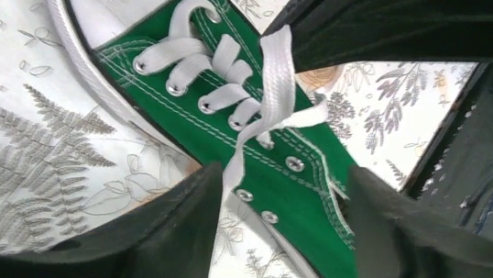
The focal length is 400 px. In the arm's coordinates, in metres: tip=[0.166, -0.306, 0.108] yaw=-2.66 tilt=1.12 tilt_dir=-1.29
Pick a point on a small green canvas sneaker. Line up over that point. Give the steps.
Small green canvas sneaker: pixel (175, 61)
Spot straight below the gripper: (243, 183)
Offset right in the image ~ -0.037 m
Offset up in the image ~ 0.057 m
Image right, in the arm's axes = (cos(yaw), sin(yaw)) = (cos(-2.66), sin(-2.66)) = (-0.886, -0.463)
Image up, in the arm's axes = (-sin(yaw), cos(yaw)) = (0.463, -0.886)
Move = offset right * image right + offset up * image up = -0.037 * (-0.886, -0.463) + 0.057 * (0.463, -0.886) = (0.059, -0.033) m
Target = tip + move = (0.166, -0.306) + (0.059, -0.033) = (0.225, -0.339) m
Distance to move = sqrt(0.059**2 + (-0.033)**2) = 0.068 m
Lined up before the move (within 0.02 m)? 0.068 >= 0.02, so no
